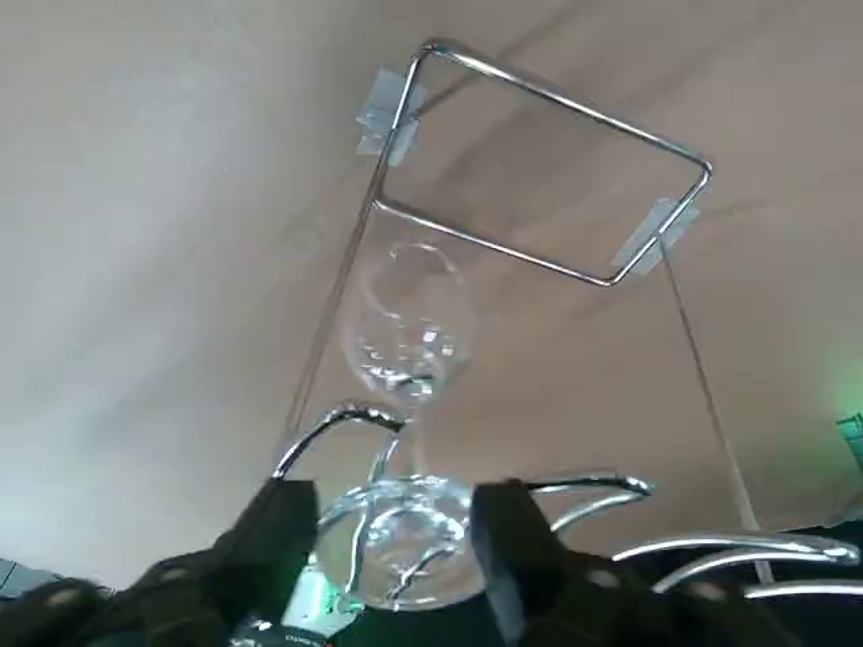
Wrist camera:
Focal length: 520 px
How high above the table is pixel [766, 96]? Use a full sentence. Pixel [766, 96] is 0 mm above the table.
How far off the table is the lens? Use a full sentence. The camera is 309 mm above the table.
